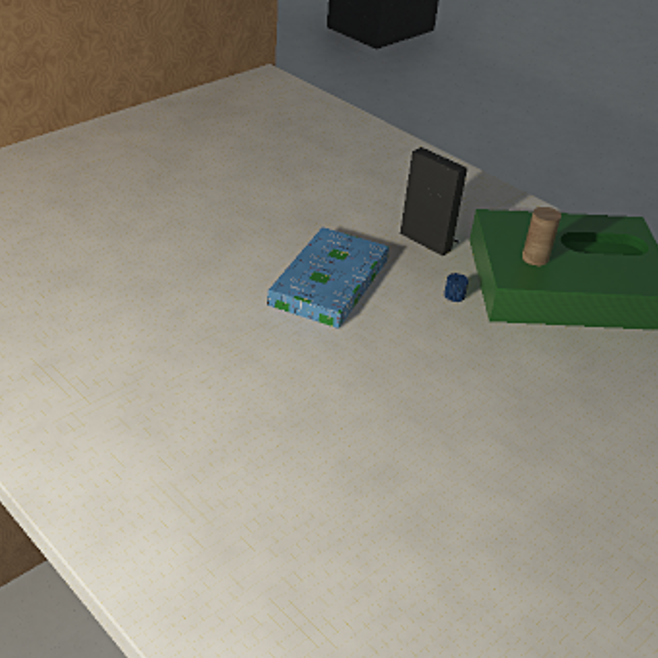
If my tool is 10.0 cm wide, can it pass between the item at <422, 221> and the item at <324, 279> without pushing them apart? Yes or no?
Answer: no
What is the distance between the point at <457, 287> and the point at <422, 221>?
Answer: 11.6 cm
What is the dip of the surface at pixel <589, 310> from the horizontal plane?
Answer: 90 deg
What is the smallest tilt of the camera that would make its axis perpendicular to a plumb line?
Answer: 38 deg
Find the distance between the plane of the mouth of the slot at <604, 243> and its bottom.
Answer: 1.3 cm
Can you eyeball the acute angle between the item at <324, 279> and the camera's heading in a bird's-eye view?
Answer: 20 deg
